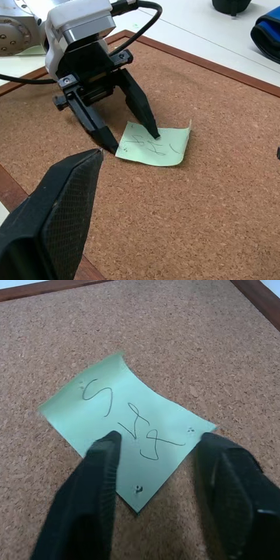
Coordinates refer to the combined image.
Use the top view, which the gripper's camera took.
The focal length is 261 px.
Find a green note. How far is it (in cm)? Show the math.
Position in the image: (155, 143)
Edge pixels: (118, 143), (187, 143)
Size in the image = 187 - 118 = 69 px
True size ≈ 6.6 cm
Depth = focal length · true size / size in the image = 261 · 6.6 / 69 = 25.0 cm
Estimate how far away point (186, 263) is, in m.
0.173
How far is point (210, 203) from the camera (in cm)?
20.6
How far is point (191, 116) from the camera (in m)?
0.280
